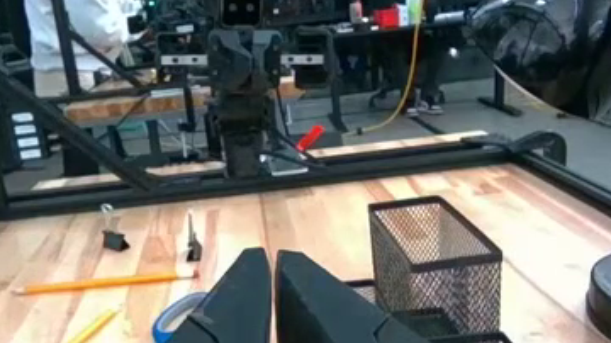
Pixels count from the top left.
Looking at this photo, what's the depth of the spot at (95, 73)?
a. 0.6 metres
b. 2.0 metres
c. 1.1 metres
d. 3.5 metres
b. 2.0 metres

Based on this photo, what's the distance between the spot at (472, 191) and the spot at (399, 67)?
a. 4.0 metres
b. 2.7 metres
a. 4.0 metres

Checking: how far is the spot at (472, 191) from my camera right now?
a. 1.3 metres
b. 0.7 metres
b. 0.7 metres

